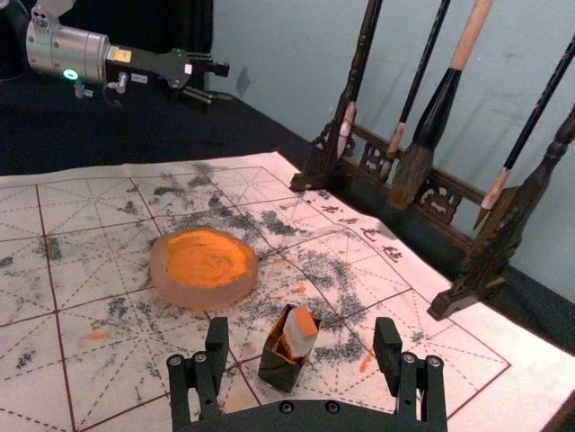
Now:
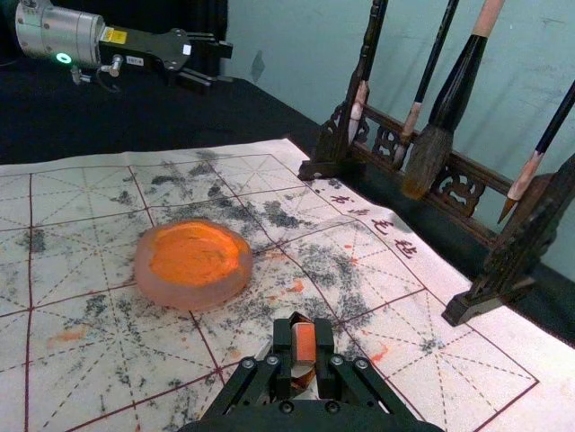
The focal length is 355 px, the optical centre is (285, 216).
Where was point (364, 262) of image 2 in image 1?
[357, 266]
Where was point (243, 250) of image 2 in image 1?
[250, 256]
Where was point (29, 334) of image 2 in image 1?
[60, 334]
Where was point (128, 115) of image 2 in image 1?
[123, 128]
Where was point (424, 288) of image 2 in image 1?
[410, 288]
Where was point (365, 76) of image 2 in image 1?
[353, 98]
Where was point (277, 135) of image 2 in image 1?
[267, 149]
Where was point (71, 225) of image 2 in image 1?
[83, 234]
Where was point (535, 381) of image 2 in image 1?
[508, 364]
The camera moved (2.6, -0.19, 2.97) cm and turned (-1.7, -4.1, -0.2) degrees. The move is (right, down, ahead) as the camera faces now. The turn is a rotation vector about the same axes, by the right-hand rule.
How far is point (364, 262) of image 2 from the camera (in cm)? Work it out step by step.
In image 1: (357, 266)
Lens distortion: small
With the camera's turn undone = (357, 266) rotated by (1.7, 4.1, 0.2) degrees = (383, 256)
Shift in x = 383 - 364 = 19 px
Pixels from centre = 383 - 285 = 98 px
Depth = (focal length · move right - pixels from centre · move ahead) / shift = (355 · 2.6 - 98 · 2.97) / 19 = (923 - 291.06) / 19 = 631.94 / 19 = 33.3 cm
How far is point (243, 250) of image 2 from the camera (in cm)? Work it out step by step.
In image 1: (250, 256)
Lens distortion: small
With the camera's turn undone = (250, 256) rotated by (1.7, 4.1, 0.2) degrees = (275, 245)
Shift in x = 275 - 243 = 32 px
Pixels from centre = 275 - 285 = -10 px
Depth = (focal length · move right - pixels from centre · move ahead) / shift = (355 · 2.6 - (-10) · 2.97) / 32 = (923 - (-29.7)) / 32 = 952.7 / 32 = 29.8 cm
